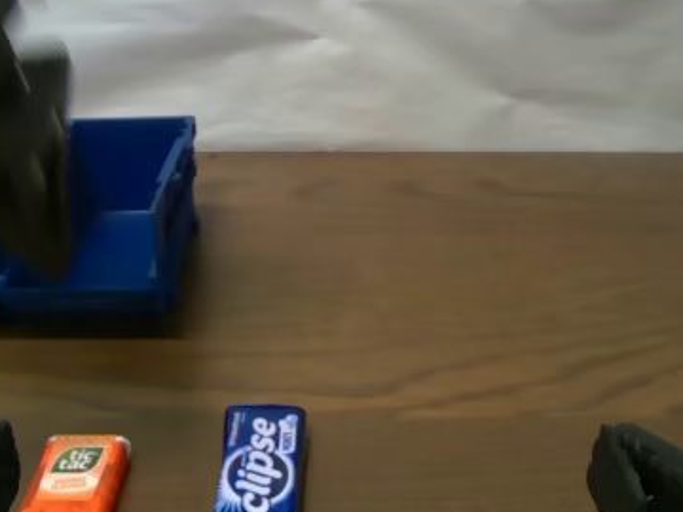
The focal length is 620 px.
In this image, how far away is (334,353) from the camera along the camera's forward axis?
36.9cm

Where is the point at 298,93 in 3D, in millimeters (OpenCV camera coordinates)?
(-41, -154, 584)

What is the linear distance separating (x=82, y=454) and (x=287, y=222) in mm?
257

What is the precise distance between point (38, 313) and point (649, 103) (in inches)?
22.37

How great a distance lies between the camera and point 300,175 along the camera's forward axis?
22.48 inches

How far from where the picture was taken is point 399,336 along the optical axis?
1.254ft

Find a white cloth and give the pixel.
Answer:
[467, 2]

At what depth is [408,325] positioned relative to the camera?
0.393 meters

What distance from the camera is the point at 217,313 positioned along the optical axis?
39.7cm

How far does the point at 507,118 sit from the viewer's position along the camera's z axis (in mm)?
611

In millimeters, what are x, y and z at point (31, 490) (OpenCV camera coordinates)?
(-134, 101, 264)

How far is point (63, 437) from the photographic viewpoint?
28.8 cm

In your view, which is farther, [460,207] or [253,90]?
[253,90]

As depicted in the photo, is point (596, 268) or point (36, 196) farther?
point (596, 268)

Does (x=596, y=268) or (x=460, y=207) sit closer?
(x=596, y=268)

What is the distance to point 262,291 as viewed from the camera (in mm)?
418

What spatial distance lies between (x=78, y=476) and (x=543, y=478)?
0.697 ft

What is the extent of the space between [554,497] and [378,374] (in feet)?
0.356
